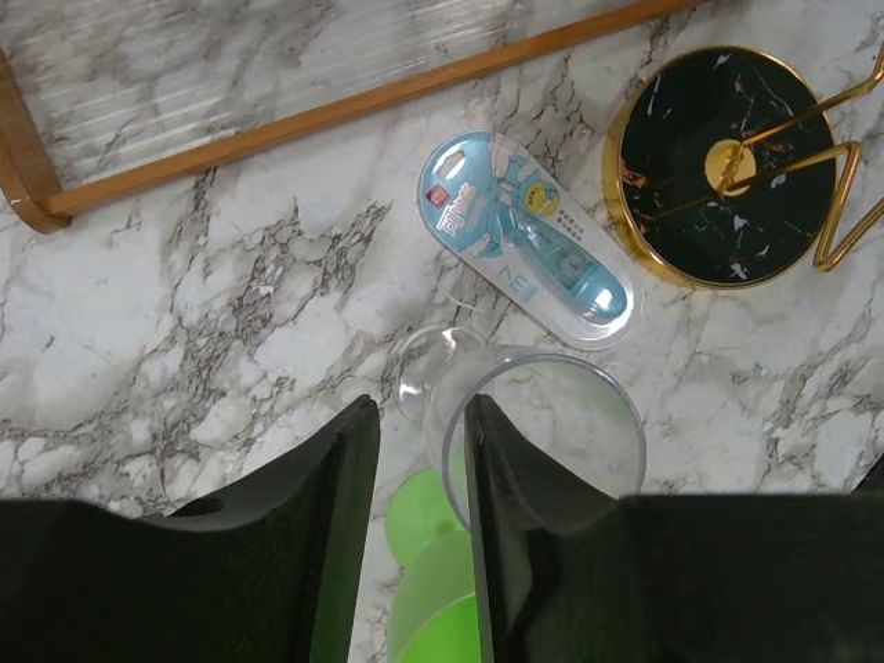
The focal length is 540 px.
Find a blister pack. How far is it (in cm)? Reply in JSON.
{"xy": [532, 246], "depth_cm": 33.0}
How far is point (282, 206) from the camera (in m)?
0.328
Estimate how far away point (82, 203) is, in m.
0.291
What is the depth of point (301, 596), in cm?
6.6
